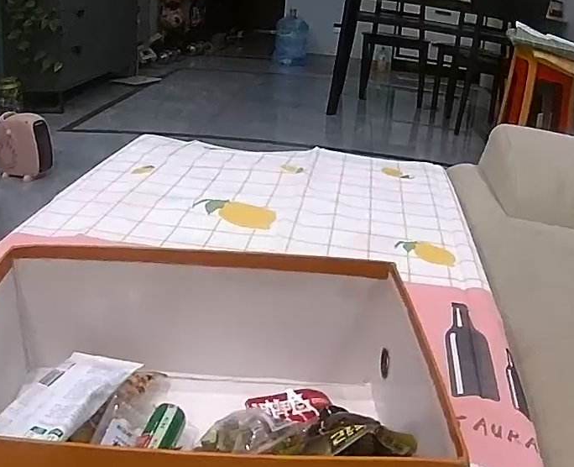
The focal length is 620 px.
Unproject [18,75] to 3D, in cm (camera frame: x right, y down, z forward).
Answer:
(-134.7, -86.1, 297.9)

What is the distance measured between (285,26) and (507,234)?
169.23 inches

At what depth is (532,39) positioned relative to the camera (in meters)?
2.538

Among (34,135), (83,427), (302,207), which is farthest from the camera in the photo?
(34,135)

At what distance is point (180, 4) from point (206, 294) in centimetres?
519.1

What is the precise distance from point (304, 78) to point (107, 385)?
4153 mm

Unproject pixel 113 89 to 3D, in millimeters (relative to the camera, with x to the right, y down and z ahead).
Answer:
(-1033, -905, 3694)

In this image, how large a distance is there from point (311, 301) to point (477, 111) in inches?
139.74

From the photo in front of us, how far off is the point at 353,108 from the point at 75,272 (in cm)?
328.7

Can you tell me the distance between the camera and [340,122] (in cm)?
326.4

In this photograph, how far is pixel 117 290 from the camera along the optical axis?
0.464 metres

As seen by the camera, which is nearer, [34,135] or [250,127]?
[34,135]

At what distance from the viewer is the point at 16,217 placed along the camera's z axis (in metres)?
1.811

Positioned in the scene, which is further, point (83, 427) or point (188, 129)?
point (188, 129)

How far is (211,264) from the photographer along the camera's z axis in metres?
0.458

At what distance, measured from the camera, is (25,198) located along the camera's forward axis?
195.0 cm

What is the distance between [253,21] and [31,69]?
3.167 metres

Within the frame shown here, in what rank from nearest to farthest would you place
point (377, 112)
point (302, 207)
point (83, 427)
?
point (83, 427)
point (302, 207)
point (377, 112)

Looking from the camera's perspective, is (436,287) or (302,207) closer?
(436,287)

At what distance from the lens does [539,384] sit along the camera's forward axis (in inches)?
21.69

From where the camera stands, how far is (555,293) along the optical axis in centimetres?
71.7

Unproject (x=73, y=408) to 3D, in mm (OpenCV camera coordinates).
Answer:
(-134, 108, 369)

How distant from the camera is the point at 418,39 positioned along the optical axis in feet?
12.624
